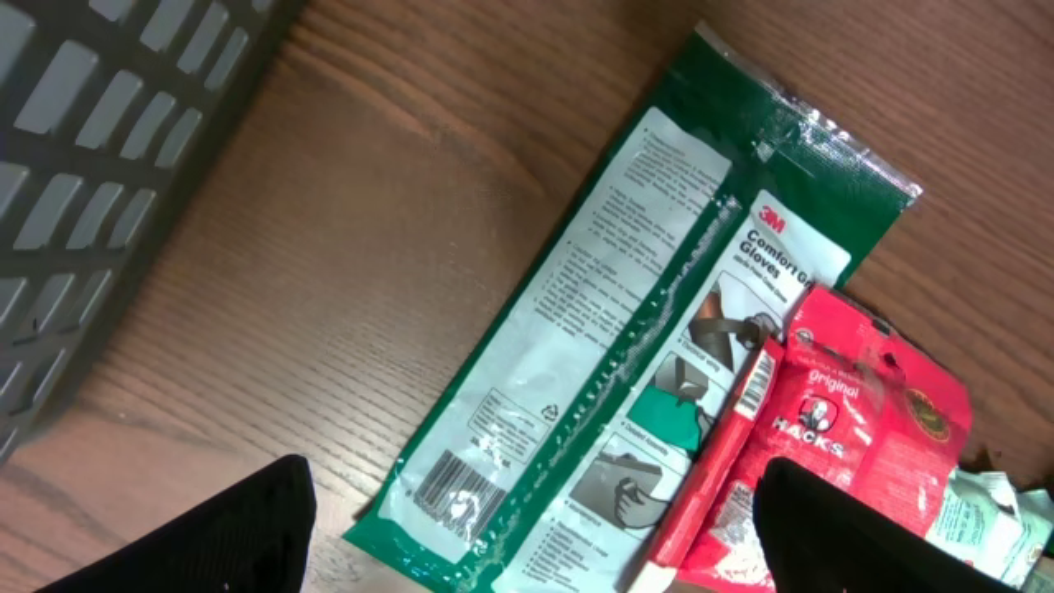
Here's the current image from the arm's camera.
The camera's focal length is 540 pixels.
How wide must the gripper open to fit around the white barcode at pixel column 458, row 496? Roughly is fine. Answer: 0.04 meters
What is the distance between the camera and the red snack packet at pixel column 865, row 412? Roughly is fine. Answer: 0.25 meters
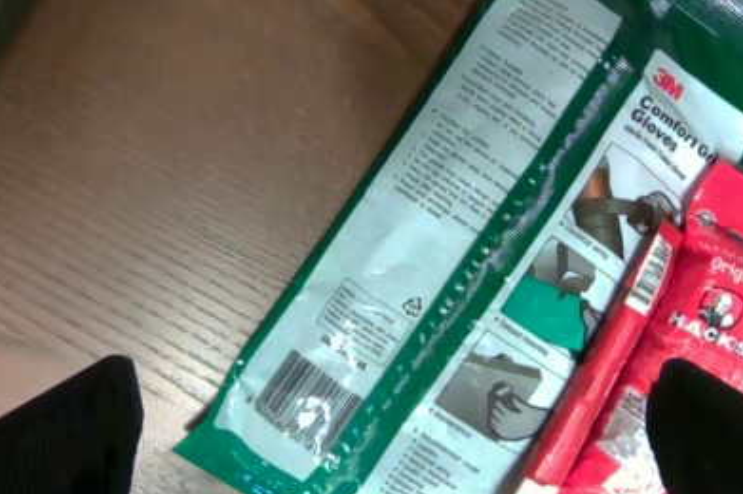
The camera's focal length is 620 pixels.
What is the distance between the camera and the white barcode at pixel column 306, row 403? Roughly is fine. Answer: 0.26 meters
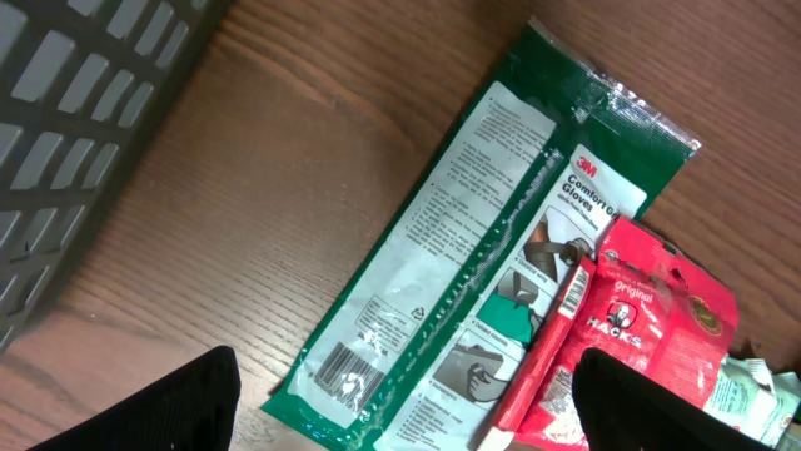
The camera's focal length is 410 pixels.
What is the distance between the camera and the white barcode at pixel column 348, row 377? Roughly is fine. Answer: 0.26 meters
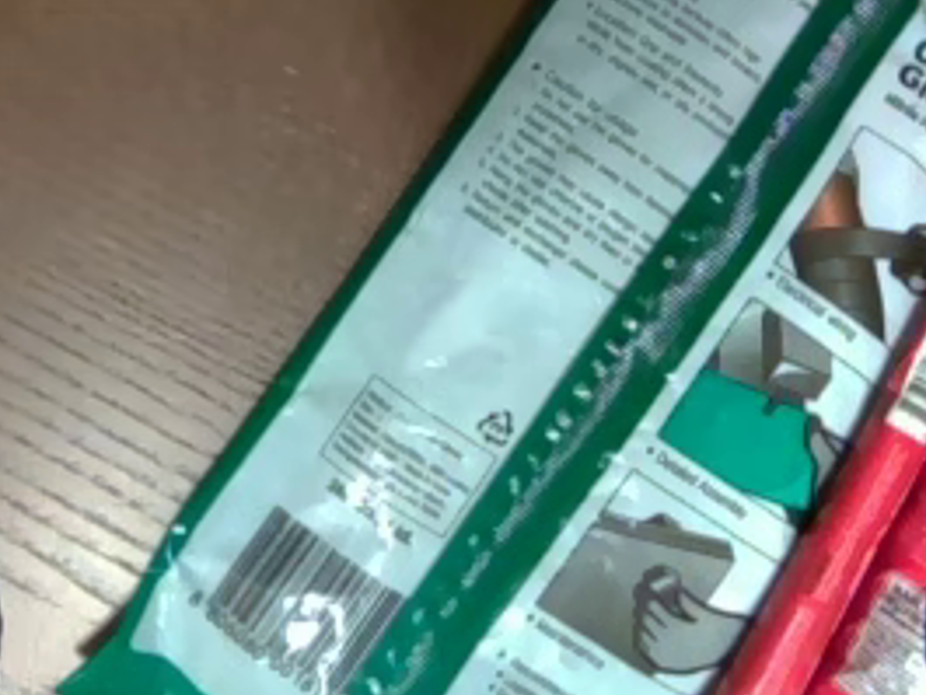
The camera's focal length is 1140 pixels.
What is the distance between the camera and the white barcode at pixel column 302, row 605? Roughly is fine. Answer: 0.26 meters
